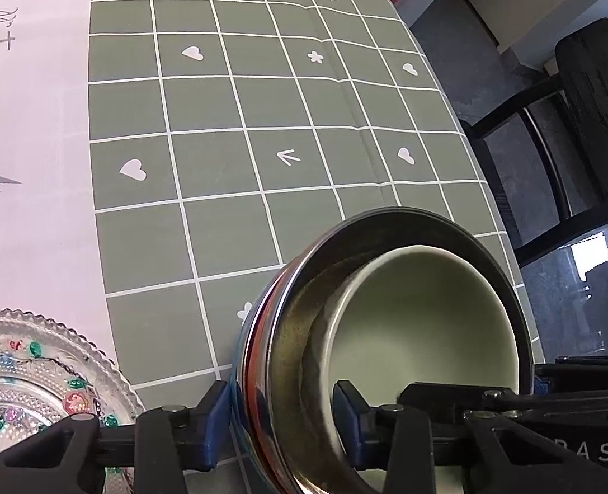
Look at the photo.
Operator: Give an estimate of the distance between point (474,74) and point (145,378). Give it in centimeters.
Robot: approximately 212.6 cm
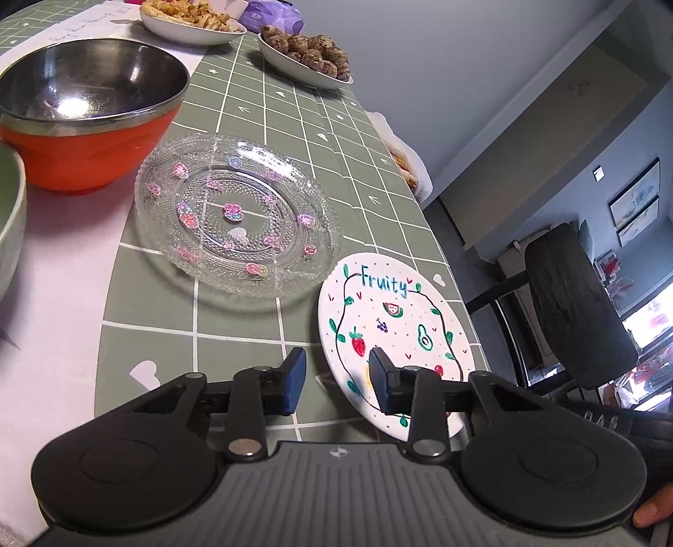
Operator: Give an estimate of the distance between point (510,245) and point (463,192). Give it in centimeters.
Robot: approximately 60.0 cm
